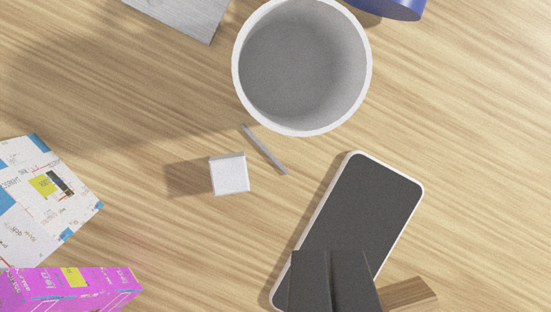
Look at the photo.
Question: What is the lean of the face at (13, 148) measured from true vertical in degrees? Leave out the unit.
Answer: 0

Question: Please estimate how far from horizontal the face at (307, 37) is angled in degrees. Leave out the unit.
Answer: 0

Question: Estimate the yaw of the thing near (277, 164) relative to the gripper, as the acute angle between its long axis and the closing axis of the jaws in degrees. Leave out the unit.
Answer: 48

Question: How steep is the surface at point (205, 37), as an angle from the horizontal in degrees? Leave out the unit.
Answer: 0

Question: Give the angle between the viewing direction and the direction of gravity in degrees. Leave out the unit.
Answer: 10

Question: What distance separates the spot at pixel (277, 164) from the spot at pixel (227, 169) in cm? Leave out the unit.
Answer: 4.4

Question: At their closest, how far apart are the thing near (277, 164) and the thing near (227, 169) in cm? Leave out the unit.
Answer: 1.0

